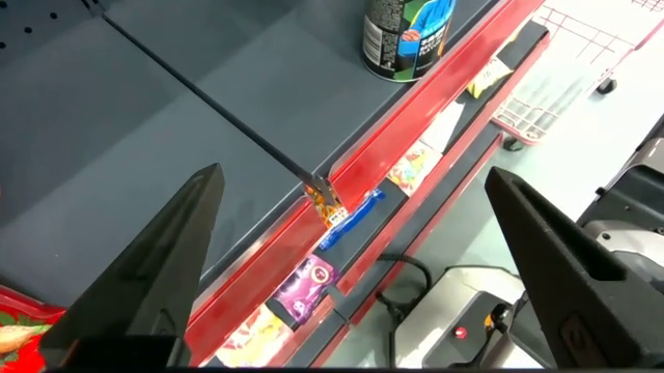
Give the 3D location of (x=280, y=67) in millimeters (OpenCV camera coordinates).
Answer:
(-42, -107, 291)

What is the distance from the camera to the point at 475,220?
1.206 meters

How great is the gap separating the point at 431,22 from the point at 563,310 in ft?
0.679

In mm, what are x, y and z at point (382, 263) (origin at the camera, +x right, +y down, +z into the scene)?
(160, 216, 1045)

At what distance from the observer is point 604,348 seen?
7.3cm

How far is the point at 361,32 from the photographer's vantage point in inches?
11.95

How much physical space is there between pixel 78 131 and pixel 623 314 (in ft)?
1.115

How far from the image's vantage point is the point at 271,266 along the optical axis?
23.1 centimetres

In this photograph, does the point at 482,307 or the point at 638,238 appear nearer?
the point at 638,238

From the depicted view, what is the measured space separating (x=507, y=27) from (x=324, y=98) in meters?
0.198

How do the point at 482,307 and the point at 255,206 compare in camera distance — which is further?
the point at 482,307

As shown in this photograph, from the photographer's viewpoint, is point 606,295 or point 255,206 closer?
point 606,295

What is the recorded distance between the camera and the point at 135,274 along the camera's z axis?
0.079m

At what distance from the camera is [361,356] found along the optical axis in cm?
103.3

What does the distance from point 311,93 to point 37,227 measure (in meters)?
0.219

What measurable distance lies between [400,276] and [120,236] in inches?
38.60

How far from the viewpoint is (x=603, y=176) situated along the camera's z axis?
1254 mm

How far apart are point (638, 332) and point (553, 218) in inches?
1.47

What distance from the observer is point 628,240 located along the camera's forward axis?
349 millimetres

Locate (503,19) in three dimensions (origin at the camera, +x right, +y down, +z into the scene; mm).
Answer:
(160, -161, 311)

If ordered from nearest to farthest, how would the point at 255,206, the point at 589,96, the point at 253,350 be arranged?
1. the point at 255,206
2. the point at 253,350
3. the point at 589,96

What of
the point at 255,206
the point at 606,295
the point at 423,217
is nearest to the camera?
the point at 606,295

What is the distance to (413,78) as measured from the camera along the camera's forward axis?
10.76 inches
